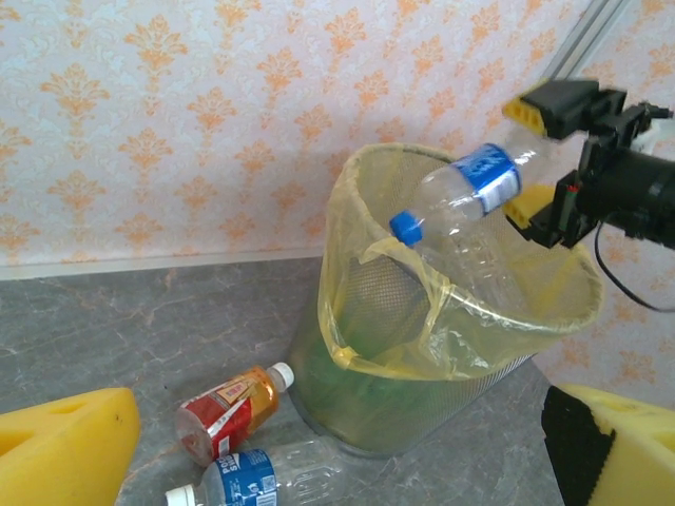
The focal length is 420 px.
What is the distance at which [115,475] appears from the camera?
0.288 ft

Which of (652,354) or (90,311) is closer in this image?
(90,311)

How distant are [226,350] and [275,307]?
107 millimetres

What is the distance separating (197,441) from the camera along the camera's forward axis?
39.2 centimetres

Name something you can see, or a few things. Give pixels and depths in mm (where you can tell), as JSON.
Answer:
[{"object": "clear blue-labelled bottle", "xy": [475, 196]}, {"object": "bin", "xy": [422, 401], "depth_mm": 387}]

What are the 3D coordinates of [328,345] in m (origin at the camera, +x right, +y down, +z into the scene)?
(-0.003, 0.081, 0.368)

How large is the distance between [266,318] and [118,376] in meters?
0.199

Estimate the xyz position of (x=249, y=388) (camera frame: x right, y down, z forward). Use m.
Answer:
(-0.086, 0.139, 0.427)

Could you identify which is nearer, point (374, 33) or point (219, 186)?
point (374, 33)

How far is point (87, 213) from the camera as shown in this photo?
519mm

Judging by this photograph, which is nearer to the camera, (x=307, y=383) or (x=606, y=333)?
(x=307, y=383)

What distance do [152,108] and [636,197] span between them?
18.60 inches

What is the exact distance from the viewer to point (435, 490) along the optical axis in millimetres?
481

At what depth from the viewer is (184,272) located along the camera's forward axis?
1.936 feet

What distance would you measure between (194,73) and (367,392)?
0.390m

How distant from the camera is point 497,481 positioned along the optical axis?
0.521 metres

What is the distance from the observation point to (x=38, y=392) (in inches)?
16.09

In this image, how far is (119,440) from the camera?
0.089 metres
